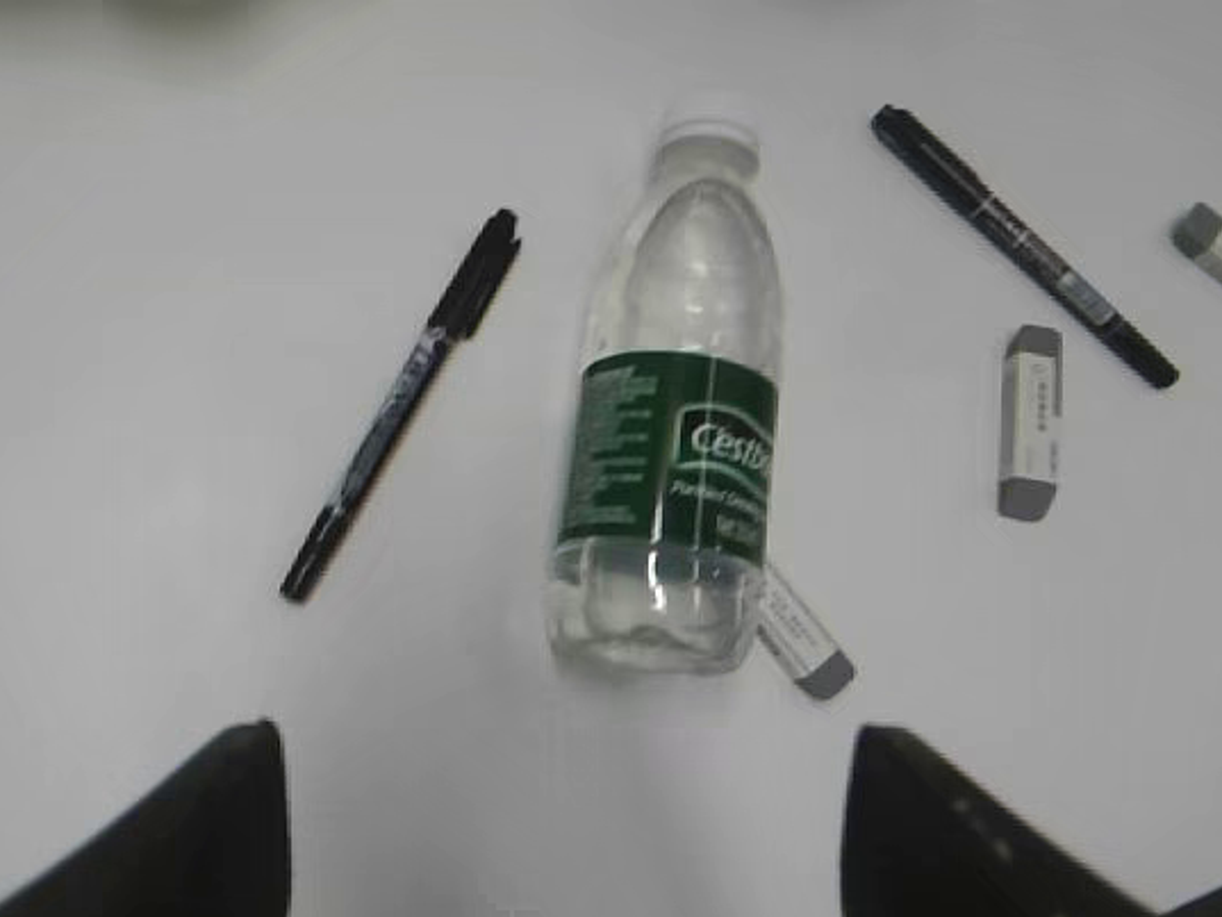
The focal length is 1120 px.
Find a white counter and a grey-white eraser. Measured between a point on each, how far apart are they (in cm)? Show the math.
White counter: pixel (87, 274), depth ≈ 34.3 cm
Grey-white eraser: pixel (806, 640), depth ≈ 34.2 cm
Gap across the image ≈ 24.6 cm
Depth gap = 34.3 - 34.2 = 0.1 cm
Total distance = √(gap across the image² + depth gap²) = √(24.6² + 0.1²) = 24.6 cm
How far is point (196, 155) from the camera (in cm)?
35.9
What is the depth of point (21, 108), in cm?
35.3
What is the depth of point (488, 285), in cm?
35.7
